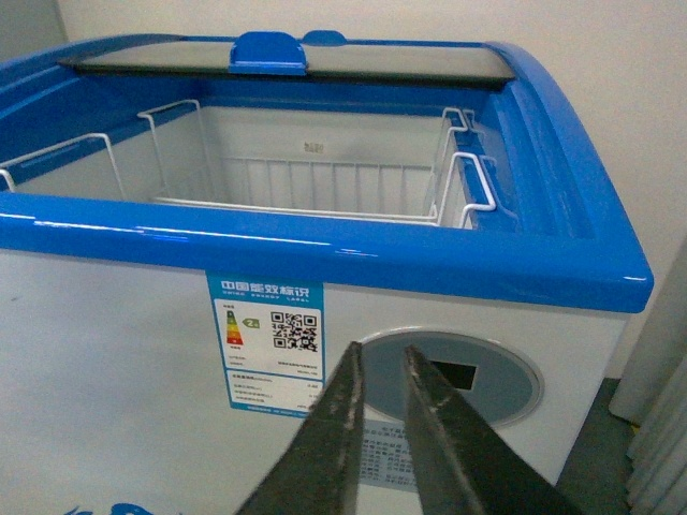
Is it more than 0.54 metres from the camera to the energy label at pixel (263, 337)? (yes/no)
No.
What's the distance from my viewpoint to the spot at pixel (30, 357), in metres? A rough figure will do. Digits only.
0.31
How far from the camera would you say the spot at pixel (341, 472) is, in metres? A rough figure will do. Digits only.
0.06
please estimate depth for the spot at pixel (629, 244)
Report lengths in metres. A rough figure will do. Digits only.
0.22
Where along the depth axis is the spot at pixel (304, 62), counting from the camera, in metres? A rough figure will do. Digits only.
0.44
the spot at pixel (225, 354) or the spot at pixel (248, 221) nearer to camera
spot at pixel (248, 221)
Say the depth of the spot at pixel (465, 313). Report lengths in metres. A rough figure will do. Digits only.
0.23
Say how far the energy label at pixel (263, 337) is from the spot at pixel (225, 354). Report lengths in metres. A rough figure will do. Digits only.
0.03
